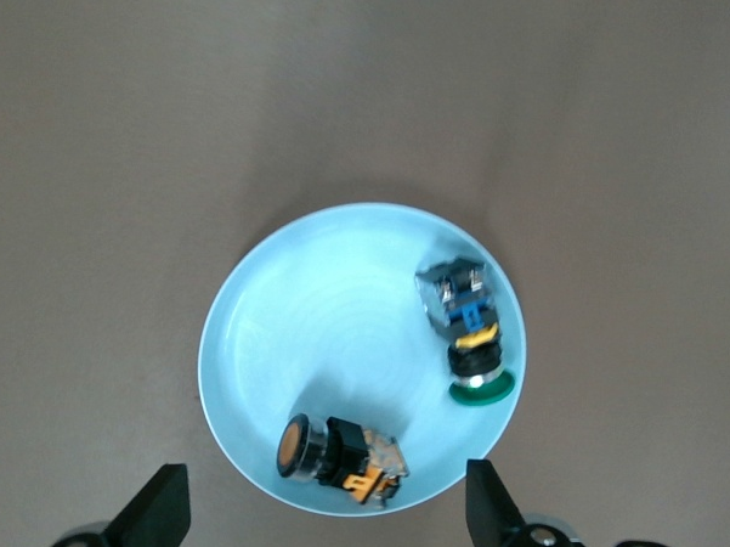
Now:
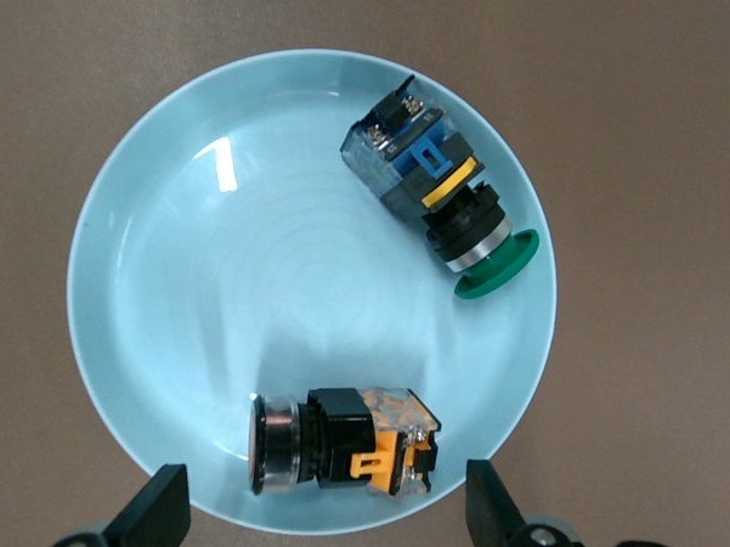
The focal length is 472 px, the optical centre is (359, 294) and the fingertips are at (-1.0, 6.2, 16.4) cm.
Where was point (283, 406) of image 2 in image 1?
[319, 429]
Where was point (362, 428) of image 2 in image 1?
[361, 459]
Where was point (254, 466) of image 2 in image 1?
[291, 460]
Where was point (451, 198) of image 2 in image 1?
[473, 348]
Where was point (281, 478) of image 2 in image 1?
[305, 472]
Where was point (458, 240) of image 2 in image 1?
[466, 369]
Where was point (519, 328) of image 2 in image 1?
[476, 425]
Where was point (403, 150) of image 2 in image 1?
[458, 306]
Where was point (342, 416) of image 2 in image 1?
[352, 447]
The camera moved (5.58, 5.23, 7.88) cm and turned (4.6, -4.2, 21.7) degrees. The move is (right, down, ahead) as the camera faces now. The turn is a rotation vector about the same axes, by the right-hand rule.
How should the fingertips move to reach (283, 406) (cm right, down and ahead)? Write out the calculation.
In image 1: (319, 429)
Lens distortion: small
Corrected for the turn = (319, 429) rotated by (-4.6, 4.2, -21.7) degrees = (414, 469)
Disparity in x = 414 − 283 = 131 px
Pixels from centre = 414 − 359 = 55 px
Depth = (focal length × move right − pixels from centre × move ahead) / disparity = (472 × 5.58 − 55 × 7.88) / 131 = (2633.76 − 433.4) / 131 = 2200.36 / 131 = 16.8 cm
Right of the camera = (x − centre x) × depth / focal length = (283 − 359) × 16.8 / 472 = -2.7 cm
Down from the camera = (y − centre y) × depth / focal length = (406 − 294) × 16.8 / 472 = 4.0 cm
From the fingertips = (right, down, depth) − fingertips = (-2.7, 4.0, 16.8) − (-1.0, 6.2, 16.4) = (-1.7, -2.2, 0.4) cm
Between the fingers? no
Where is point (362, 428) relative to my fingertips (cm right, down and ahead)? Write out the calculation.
In image 1: (361, 459)
Lens distortion: small
Corrected for the turn = (361, 459) rotated by (-4.6, 4.2, -21.7) degrees = (466, 484)
Disparity in x = 466 − 362 = 104 px
Pixels from centre = 466 − 359 = 107 px
Depth = (focal length × move right − pixels from centre × move ahead) / disparity = (472 × 5.58 − 107 × 7.88) / 104 = (2633.76 − 843.16) / 104 = 1790.6 / 104 = 17.2 cm
Right of the camera = (x − centre x) × depth / focal length = (362 − 359) × 17.2 / 472 = 0.1 cm
Down from the camera = (y − centre y) × depth / focal length = (428 − 294) × 17.2 / 472 = 4.9 cm
From the fingertips = (right, down, depth) − fingertips = (0.1, 4.9, 17.2) − (-1.0, 6.2, 16.4) = (1.1, -1.3, 0.8) cm
Between the fingers? maybe
